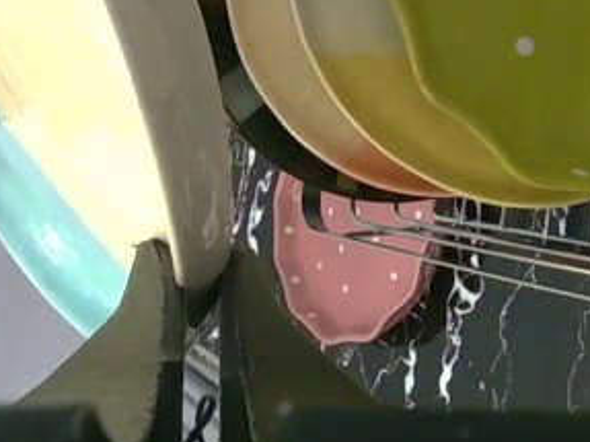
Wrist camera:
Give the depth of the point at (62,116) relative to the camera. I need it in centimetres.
14.9 centimetres.

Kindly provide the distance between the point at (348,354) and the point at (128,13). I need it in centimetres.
53.5 centimetres.

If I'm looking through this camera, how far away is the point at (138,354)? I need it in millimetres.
89 millimetres.

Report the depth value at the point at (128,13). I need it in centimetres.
9.0 centimetres.

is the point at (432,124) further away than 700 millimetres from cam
No.

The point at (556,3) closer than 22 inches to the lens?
Yes.

